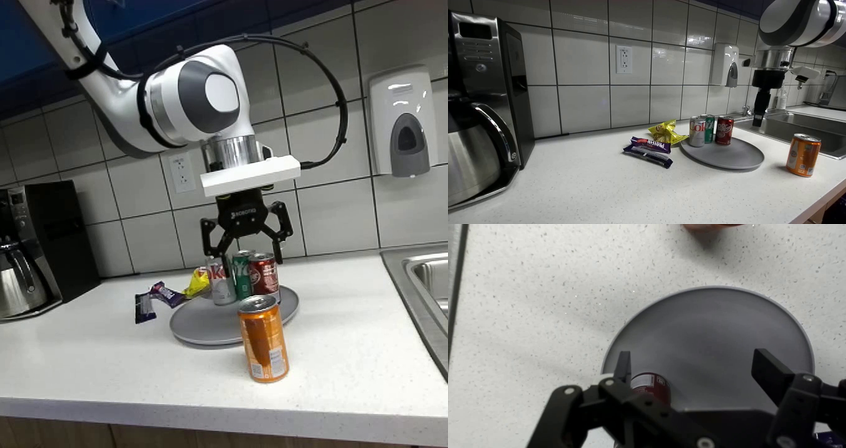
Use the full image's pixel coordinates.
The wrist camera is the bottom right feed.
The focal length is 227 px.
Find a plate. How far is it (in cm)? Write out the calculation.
Pixel: (712, 323)
Edge pixels: (609, 345), (813, 351)
Span in the image = sqrt((813 - 609)**2 + (351 - 345)**2) = 204 px
True span ~ 23.7 cm
Depth = focal length * true span / span in the image = 227 * 23.7 / 204 = 26.4 cm
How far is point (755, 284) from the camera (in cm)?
25.3
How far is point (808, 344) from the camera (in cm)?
26.0
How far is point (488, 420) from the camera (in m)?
0.33
